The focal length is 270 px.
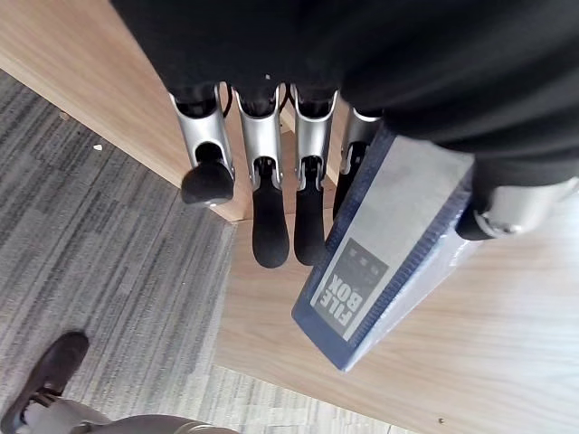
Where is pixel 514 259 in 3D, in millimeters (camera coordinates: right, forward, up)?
(357, 460, -56)

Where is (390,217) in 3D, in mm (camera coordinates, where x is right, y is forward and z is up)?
(40, 121, 3)

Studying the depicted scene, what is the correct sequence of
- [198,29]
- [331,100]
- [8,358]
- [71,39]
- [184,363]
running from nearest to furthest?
[198,29], [331,100], [8,358], [71,39], [184,363]

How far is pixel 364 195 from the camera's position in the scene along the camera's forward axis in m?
0.130

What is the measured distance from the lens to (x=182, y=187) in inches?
4.08

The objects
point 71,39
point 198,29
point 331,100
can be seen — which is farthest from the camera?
point 71,39

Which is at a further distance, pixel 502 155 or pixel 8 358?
pixel 8 358

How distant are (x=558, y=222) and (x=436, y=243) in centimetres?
49.4

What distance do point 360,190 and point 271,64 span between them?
0.080m

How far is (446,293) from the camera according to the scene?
50.0 cm

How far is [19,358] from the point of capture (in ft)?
1.637

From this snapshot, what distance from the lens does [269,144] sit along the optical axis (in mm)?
123

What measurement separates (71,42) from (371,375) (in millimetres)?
900

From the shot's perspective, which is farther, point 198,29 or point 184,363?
point 184,363

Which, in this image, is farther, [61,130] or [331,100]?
[61,130]

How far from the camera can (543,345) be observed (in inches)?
16.05

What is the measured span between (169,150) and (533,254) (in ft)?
2.623

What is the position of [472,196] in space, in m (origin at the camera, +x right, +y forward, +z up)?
(0.059, 0.095, 0.010)

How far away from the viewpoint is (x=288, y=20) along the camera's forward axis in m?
0.050

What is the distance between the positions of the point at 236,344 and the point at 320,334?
67.0 centimetres

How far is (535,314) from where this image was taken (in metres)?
0.424

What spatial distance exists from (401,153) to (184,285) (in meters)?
0.779

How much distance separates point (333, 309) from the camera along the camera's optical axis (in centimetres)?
14.7
